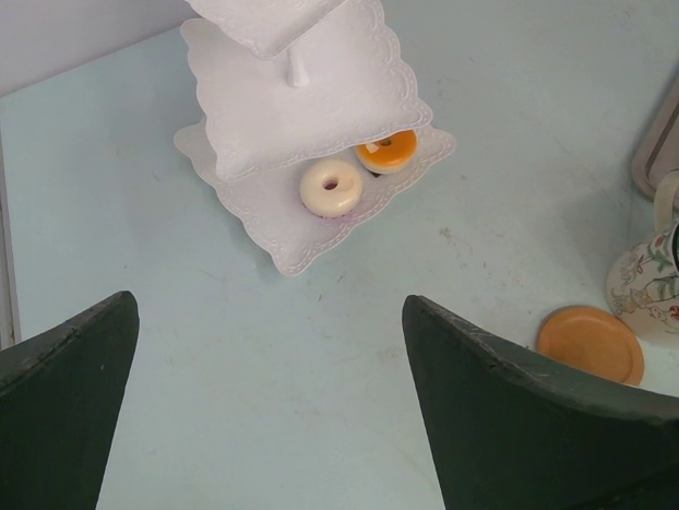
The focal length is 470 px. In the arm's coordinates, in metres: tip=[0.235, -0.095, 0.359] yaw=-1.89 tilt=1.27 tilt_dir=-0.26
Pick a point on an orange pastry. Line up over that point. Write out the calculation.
Orange pastry: at (386, 154)
Spot straight below the gripper: (332, 395)
Error right in the picture ≈ 0.073 m
Error up in the picture ≈ 0.246 m
Picture right, in the arm's axes = (cos(yaw), sin(yaw)) = (cos(-1.89), sin(-1.89)) = (-0.314, -0.949)
Picture up, in the arm's axes = (-sin(yaw), cos(yaw)) = (0.949, -0.314)
Move = error right × picture right + error up × picture up = 0.073 × (-0.314, -0.949) + 0.246 × (0.949, -0.314) = (0.211, -0.147) m
Goal = tip + move = (0.235, -0.095) + (0.211, -0.147) = (0.446, -0.242) m
Distance to move = √(0.211² + (-0.147)²) = 0.257 m
Already lined up (within 0.02 m)? 0.257 ≥ 0.02, so no
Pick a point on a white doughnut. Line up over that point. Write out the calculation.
White doughnut: at (332, 179)
Spot straight below the gripper: (332, 395)
Error right in the picture ≈ 0.013 m
Error up in the picture ≈ 0.223 m
Picture right, in the arm's axes = (cos(yaw), sin(yaw)) = (cos(-1.89), sin(-1.89)) = (-0.314, -0.949)
Picture up, in the arm's axes = (-sin(yaw), cos(yaw)) = (0.949, -0.314)
Move = error right × picture right + error up × picture up = 0.013 × (-0.314, -0.949) + 0.223 × (0.949, -0.314) = (0.208, -0.082) m
Goal = tip + move = (0.235, -0.095) + (0.208, -0.082) = (0.443, -0.177) m
Distance to move = √(0.208² + (-0.082)²) = 0.224 m
Already lined up (within 0.02 m)? 0.224 ≥ 0.02, so no
